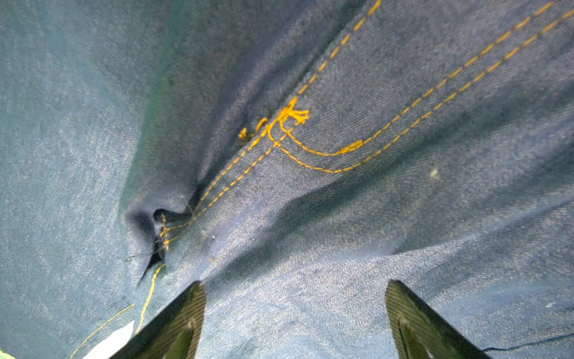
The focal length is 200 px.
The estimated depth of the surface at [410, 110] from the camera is 8 centimetres.
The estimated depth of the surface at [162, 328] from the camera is 7 centimetres.
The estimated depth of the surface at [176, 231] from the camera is 12 centimetres.
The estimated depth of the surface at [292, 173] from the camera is 10 centimetres.
